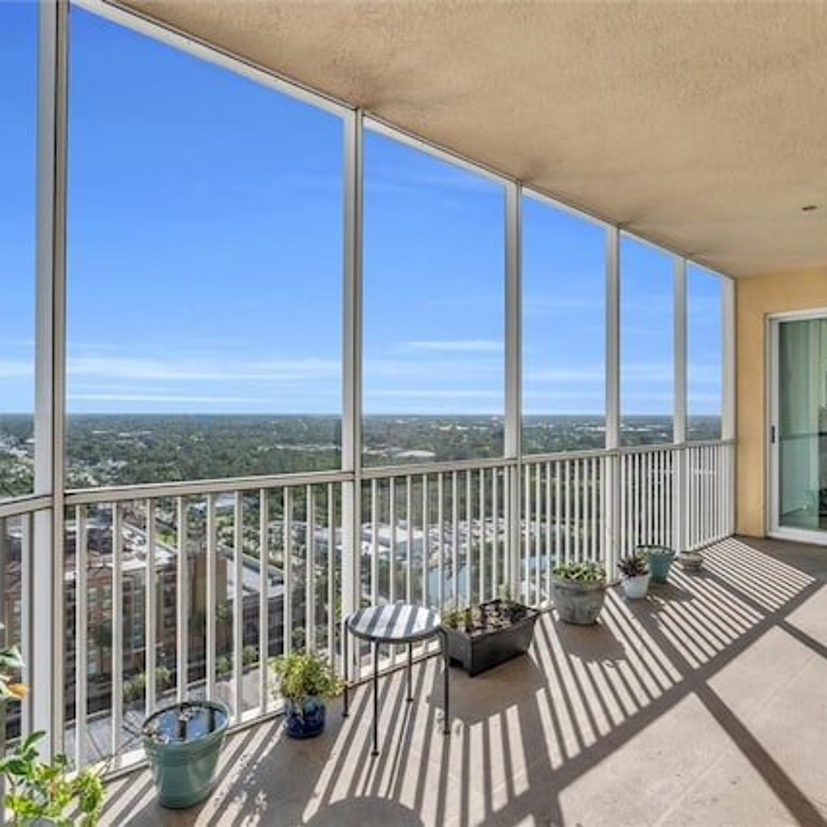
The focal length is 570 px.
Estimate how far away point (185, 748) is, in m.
1.859
